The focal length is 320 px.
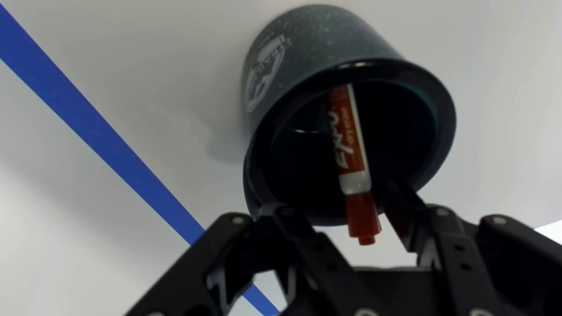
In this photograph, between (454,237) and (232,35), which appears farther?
(232,35)

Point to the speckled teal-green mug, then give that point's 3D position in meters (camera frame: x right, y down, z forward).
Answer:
(320, 44), at (0.016, -0.049, 0.138)

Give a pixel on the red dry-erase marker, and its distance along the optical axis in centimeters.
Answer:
(351, 147), 17.0 centimeters

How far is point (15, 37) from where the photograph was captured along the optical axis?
175 mm

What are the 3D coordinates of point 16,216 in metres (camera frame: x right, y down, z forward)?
(-0.215, 0.046, 0.260)

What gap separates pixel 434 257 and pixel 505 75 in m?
0.22

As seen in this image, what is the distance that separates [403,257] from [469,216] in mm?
95

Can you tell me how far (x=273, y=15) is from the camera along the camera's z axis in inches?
7.50

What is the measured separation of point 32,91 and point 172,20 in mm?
99

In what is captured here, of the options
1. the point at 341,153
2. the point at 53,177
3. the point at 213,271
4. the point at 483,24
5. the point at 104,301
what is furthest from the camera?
the point at 104,301

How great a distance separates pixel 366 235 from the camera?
0.551ft

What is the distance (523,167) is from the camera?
12.88 inches

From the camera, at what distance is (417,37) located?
0.21m

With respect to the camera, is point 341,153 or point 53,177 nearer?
point 341,153

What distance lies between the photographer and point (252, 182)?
15.1cm

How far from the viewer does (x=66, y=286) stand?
0.34 meters

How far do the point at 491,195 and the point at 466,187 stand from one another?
0.04 meters

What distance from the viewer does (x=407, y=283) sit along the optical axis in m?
0.09

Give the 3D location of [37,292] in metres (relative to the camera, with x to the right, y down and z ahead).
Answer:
(-0.253, 0.137, 0.333)
